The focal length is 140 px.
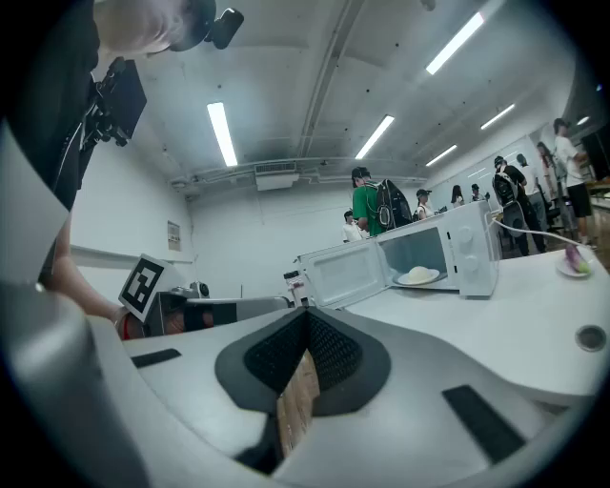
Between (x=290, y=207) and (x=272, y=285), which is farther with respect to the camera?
(x=290, y=207)

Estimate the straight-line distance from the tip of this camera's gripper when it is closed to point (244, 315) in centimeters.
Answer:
5.9

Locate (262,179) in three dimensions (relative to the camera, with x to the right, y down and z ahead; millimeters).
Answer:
(-977, -1271, 3051)

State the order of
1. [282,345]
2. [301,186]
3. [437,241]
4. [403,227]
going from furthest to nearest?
[301,186], [437,241], [403,227], [282,345]

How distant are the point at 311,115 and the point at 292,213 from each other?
222.8 cm

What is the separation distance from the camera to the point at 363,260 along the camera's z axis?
1.934ft

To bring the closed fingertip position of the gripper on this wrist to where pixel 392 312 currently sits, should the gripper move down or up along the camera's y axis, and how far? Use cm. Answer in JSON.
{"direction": "down", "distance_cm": 18.6}

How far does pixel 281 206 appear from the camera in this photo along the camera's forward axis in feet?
11.73

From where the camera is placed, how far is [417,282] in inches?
15.98

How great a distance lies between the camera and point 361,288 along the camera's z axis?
561mm

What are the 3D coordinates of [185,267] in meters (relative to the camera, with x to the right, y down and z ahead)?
(-2.543, 0.669, 2.470)

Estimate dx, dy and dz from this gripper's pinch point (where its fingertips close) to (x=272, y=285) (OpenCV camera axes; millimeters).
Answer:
(-757, 1075, 3000)

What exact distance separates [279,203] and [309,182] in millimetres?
973

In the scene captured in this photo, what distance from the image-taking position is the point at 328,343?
0.08 metres

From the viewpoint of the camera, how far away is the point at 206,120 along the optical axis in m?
1.67

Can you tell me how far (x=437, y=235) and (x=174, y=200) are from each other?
159.58 inches

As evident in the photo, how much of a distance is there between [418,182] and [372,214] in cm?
552.8

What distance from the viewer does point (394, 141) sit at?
3411 mm

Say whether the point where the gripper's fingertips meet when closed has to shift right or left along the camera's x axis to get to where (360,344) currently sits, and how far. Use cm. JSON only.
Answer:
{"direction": "right", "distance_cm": 3.3}

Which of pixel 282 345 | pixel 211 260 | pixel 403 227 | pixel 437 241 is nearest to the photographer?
pixel 282 345

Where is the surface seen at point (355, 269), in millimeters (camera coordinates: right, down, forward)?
(207, 141, 576)

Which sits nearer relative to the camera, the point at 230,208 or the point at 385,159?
the point at 230,208

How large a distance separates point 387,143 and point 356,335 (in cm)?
504.8

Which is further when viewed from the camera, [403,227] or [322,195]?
[322,195]

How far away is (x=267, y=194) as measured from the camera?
356.4 cm

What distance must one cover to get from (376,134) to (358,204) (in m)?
2.41

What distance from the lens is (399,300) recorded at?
434mm
